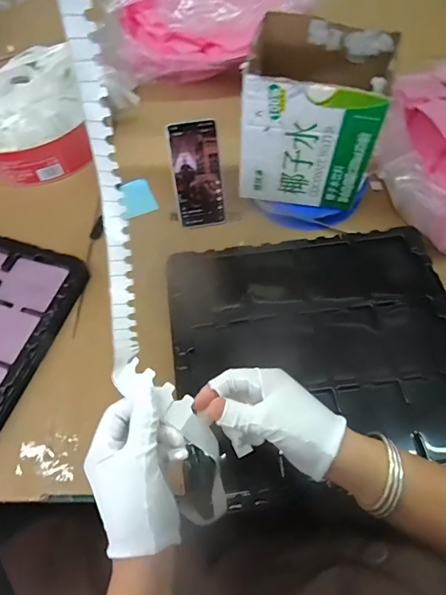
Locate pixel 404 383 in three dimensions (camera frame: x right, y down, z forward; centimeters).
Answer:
(22.1, 10.5, 51.1)

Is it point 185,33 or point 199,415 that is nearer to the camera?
point 199,415

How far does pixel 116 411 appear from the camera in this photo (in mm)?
351

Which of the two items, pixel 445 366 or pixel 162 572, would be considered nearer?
pixel 162 572

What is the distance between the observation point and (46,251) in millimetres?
657

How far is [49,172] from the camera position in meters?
0.736

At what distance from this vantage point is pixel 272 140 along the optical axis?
57.9cm

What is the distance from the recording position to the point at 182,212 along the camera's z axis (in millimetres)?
691

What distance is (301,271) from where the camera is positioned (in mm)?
591

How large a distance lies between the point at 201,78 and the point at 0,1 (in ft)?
1.887

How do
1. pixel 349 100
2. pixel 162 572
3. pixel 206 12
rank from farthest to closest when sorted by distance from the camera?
pixel 206 12, pixel 349 100, pixel 162 572

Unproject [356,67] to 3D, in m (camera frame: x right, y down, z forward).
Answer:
(0.190, -0.328, 0.598)

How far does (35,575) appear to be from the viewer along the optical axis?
0.497 meters

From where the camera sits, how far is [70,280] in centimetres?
63.2

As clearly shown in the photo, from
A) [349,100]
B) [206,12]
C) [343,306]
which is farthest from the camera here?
[206,12]

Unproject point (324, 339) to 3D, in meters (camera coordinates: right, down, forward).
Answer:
(0.131, 0.054, 0.539)

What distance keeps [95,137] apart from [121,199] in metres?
0.080

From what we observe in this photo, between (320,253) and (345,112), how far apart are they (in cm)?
18.7

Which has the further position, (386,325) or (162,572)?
(386,325)

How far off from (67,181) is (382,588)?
709 millimetres

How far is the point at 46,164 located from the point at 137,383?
540 millimetres

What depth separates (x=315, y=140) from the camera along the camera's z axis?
569mm

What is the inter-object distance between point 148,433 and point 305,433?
0.410ft
